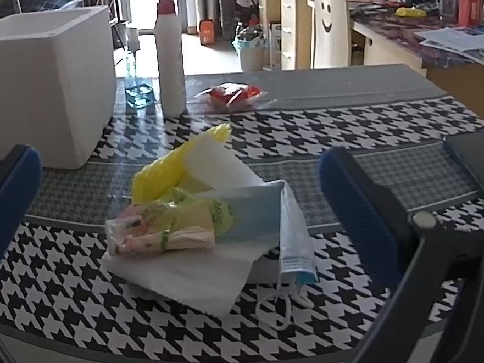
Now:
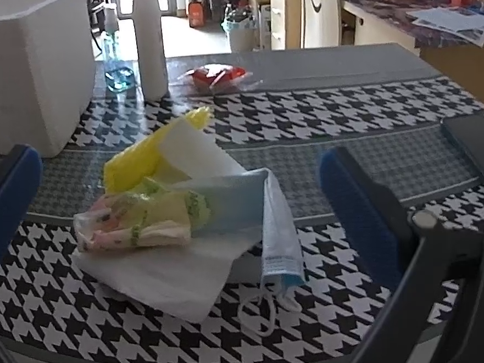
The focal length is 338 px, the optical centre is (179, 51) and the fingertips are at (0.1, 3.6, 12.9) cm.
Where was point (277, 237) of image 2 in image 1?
[293, 240]
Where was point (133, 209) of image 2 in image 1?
[162, 216]
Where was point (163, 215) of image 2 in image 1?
[190, 221]
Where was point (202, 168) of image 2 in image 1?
[224, 180]
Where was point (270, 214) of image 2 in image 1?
[286, 220]
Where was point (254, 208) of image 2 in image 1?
[272, 215]
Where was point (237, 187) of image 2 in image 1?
[256, 196]
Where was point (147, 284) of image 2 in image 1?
[175, 283]
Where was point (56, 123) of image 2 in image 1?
[82, 137]
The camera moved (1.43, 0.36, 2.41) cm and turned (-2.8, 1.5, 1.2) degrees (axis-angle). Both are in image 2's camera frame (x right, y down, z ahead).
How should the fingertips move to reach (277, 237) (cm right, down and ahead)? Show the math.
Same point in image 1: (293, 240)
Lens distortion: too large to triangulate
Depth: about 16.8 cm
Right of the camera: about 5.7 cm
Down from the camera: about 10.8 cm
From the fingertips = (right, down, depth) - fingertips = (5.7, 10.8, 16.8) - (0.1, 3.6, 12.9) = (5.6, 7.2, 3.9) cm
Between the fingers? no
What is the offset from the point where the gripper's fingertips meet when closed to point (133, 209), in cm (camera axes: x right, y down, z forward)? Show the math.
Same point in image 1: (162, 216)
Lens distortion: too large to triangulate
Depth: about 20.4 cm
Right of the camera: about -3.0 cm
Down from the camera: about 10.4 cm
From the fingertips = (right, down, depth) - fingertips = (-3.0, 10.4, 20.4) - (0.1, 3.6, 12.9) = (-3.1, 6.8, 7.5) cm
Between the fingers? no
